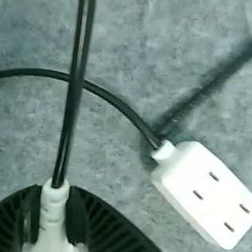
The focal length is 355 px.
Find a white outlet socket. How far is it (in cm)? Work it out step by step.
Pixel: (206, 193)
Edges: (159, 147), (245, 232)
Size in pixels = sqrt((245 - 159)^2 + (232 - 147)^2) = 121 px
Physical size ≈ 5.5 cm
Depth = focal length * physical size / size in pixels = 355 * 5.5 / 121 = 16.1 cm
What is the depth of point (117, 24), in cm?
18.0
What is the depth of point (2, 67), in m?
0.188
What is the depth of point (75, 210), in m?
0.117
